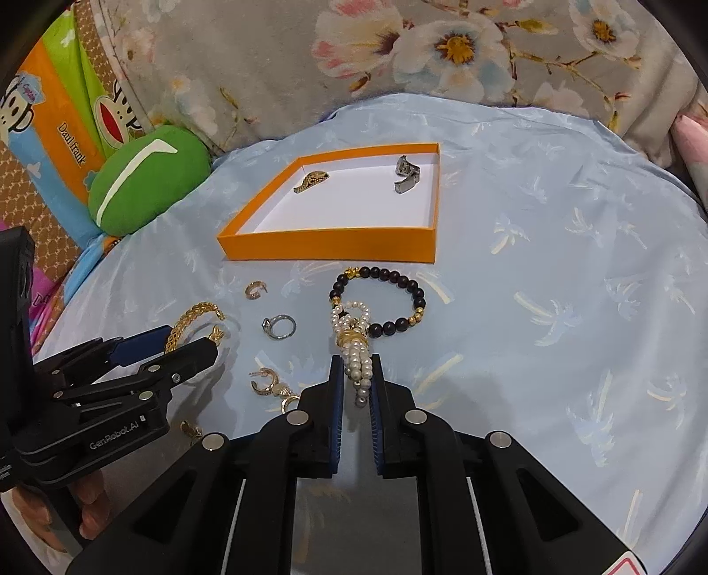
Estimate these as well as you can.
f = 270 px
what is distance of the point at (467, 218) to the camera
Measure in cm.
~23.3 centimetres
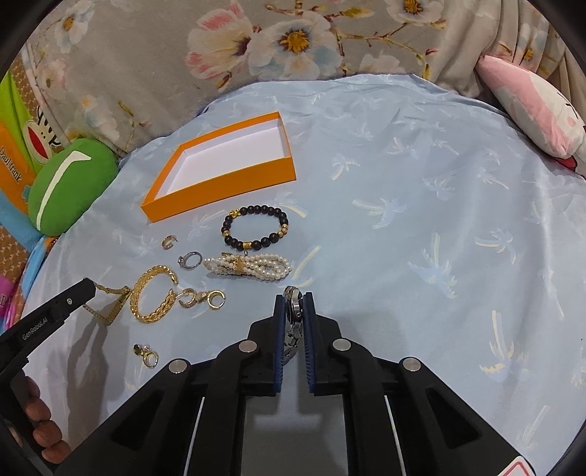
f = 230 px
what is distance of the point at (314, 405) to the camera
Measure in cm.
~10.6 centimetres
